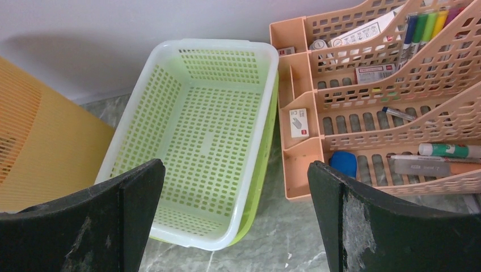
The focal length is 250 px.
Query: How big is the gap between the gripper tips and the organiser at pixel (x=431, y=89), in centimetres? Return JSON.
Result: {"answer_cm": 41.4}
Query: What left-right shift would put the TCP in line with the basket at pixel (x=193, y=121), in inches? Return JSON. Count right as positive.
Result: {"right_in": -4.2}
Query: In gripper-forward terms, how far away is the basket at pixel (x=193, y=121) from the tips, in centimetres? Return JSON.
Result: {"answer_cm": 28.1}
